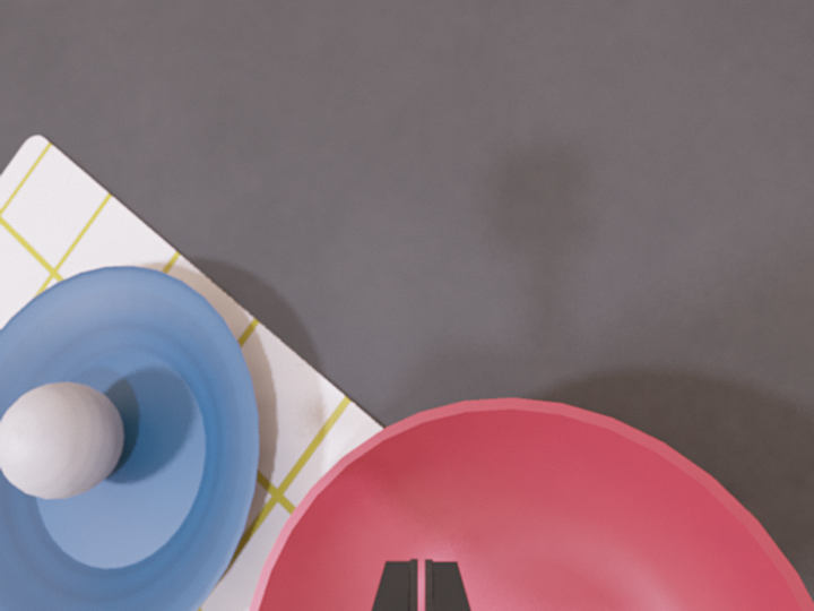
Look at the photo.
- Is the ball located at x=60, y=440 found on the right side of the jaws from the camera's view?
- Nope
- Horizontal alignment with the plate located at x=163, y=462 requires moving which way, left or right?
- Left
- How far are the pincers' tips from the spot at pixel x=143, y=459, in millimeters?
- 187 mm
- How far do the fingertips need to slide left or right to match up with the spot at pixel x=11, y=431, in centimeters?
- Left: 14.2 cm
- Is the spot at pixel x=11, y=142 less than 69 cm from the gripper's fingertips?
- Yep
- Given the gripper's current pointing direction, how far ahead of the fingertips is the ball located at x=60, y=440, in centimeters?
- 11.8 cm
